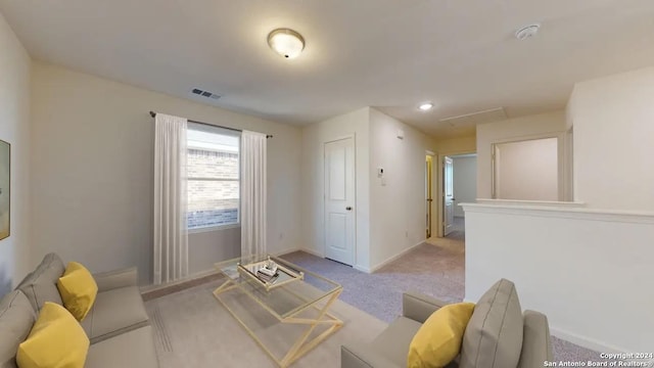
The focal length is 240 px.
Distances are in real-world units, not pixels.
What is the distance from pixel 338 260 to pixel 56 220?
3516 millimetres

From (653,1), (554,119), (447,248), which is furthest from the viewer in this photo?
(447,248)

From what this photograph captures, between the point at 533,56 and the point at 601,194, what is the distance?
1766 millimetres

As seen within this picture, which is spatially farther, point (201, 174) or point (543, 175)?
point (543, 175)

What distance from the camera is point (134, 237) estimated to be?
9.46 ft

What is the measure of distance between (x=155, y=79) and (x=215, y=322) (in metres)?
2.66

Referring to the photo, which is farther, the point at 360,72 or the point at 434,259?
the point at 434,259

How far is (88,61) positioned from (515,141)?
5922mm

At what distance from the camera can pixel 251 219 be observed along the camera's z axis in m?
3.76

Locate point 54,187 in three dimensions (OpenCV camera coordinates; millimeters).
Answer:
(-2783, 37, 2422)

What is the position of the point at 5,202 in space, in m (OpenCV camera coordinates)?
(-2.35, 0.14, 1.73)

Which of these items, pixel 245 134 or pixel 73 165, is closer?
pixel 73 165

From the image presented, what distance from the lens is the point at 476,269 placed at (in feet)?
8.12

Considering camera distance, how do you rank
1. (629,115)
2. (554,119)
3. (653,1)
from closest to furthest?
(653,1)
(629,115)
(554,119)

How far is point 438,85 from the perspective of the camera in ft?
9.22

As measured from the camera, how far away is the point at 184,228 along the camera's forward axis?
10.3 feet

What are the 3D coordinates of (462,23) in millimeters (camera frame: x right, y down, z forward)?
(994, -1182, 1740)

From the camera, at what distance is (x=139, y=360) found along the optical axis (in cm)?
129

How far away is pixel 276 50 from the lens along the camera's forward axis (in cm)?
194

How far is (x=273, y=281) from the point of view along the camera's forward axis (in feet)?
7.53

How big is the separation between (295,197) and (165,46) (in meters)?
3.13

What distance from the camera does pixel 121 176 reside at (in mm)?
2805

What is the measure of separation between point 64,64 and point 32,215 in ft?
4.98
